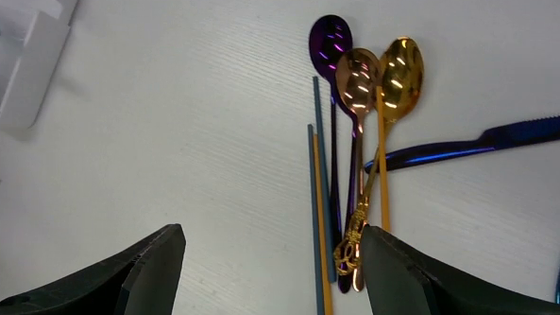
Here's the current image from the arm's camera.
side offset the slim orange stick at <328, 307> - 51 mm right
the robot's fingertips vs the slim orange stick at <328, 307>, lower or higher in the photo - higher
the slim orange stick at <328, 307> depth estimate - 326 mm
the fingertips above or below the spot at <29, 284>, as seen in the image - above
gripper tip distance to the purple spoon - 226 mm
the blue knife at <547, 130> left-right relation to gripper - right
